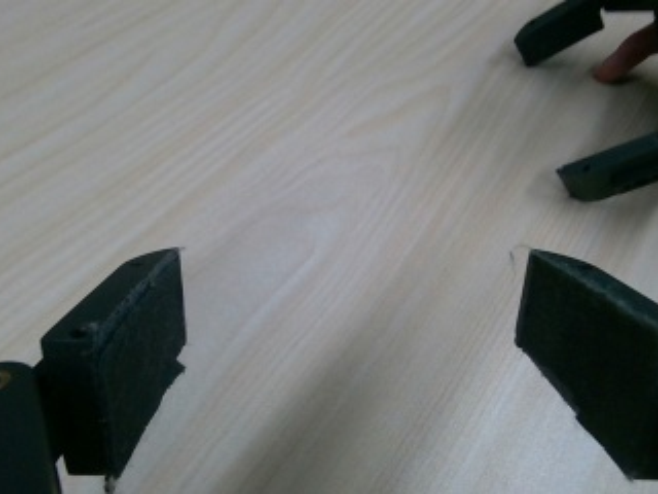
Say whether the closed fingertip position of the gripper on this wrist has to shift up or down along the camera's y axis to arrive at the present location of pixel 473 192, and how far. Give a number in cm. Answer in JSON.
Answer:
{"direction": "up", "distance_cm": 3.3}

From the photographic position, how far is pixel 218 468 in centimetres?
14.1

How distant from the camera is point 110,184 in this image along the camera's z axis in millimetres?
193

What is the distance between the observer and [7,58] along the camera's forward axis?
0.751ft

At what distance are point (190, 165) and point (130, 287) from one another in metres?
0.14

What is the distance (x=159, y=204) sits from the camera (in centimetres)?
19.0

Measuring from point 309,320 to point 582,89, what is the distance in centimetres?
20.7

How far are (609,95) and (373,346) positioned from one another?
8.02 inches

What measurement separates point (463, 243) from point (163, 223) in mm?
128

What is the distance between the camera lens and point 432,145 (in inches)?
8.75

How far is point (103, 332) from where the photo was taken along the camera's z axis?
6.5cm

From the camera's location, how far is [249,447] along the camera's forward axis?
0.14 m

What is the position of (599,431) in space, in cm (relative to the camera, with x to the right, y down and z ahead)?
(4.6, 3.1, 7.6)

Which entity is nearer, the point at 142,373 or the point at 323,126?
the point at 142,373

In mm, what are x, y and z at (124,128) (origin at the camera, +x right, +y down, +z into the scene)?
(-99, -57, 211)

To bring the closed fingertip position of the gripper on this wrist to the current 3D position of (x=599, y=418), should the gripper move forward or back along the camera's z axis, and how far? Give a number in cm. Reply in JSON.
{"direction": "back", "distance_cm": 3.7}

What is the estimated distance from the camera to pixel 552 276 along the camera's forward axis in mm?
88

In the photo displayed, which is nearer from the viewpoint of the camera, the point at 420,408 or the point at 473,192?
the point at 420,408

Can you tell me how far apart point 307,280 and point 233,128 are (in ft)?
0.29

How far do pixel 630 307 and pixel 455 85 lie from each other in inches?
7.99

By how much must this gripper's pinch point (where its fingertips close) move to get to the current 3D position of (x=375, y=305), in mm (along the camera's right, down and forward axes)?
(12, 15, 61)

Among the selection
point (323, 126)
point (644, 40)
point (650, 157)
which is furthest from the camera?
point (644, 40)

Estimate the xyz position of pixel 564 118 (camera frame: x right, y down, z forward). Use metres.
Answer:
(0.124, -0.068, 0.240)

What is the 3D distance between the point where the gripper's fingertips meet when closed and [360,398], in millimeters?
63

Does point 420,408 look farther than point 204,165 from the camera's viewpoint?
No

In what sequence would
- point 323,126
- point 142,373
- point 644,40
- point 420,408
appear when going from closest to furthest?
1. point 142,373
2. point 420,408
3. point 323,126
4. point 644,40

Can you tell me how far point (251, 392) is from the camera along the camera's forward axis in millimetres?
154
